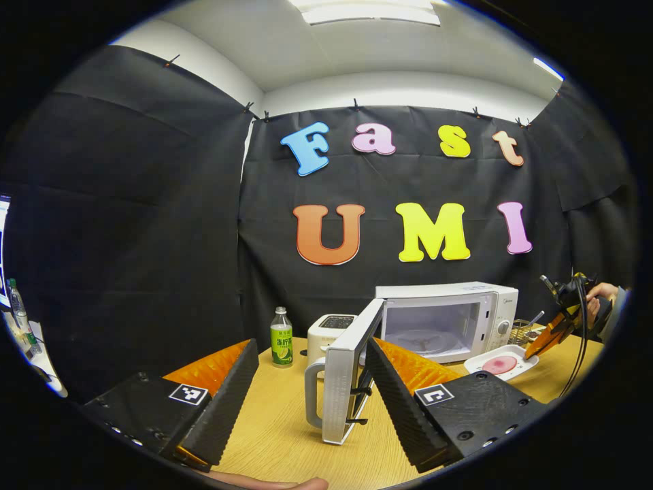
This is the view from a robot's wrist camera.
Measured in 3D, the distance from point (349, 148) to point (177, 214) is 894 mm.
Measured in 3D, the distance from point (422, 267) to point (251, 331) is 882 mm.
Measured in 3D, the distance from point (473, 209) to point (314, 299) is 916 mm.
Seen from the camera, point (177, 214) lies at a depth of 683 mm.
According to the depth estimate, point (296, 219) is 1009 mm from the camera.
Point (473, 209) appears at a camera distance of 896 mm.
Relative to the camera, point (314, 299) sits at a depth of 938 mm.
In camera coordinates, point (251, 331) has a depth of 944 mm.
